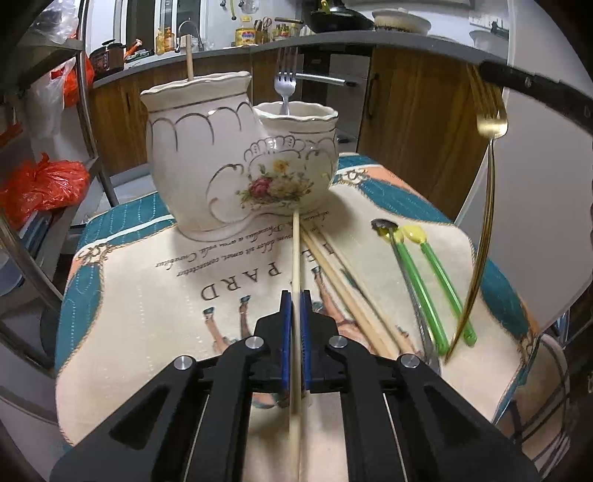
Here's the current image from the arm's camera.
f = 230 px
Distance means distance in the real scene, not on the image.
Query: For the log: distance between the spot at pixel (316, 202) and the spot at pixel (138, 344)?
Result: about 0.196 meters
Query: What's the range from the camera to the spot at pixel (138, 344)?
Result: about 0.117 meters
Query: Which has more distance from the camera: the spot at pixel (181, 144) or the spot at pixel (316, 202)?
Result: the spot at pixel (316, 202)
